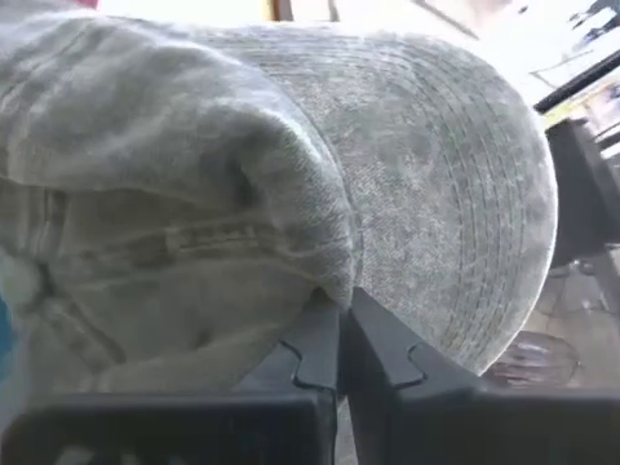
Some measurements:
**distance from camera to the point at (131,420)?**
around 34 mm

**How far apart, point to point, are the point at (292,332) and the point at (568,25)?**
around 4330 mm

**What's the camera depth reading for the point at (549,366)?**
around 1078 mm

**Can you tell me whether the point at (292,332) or the point at (568,25) is closer to the camera?**
the point at (292,332)

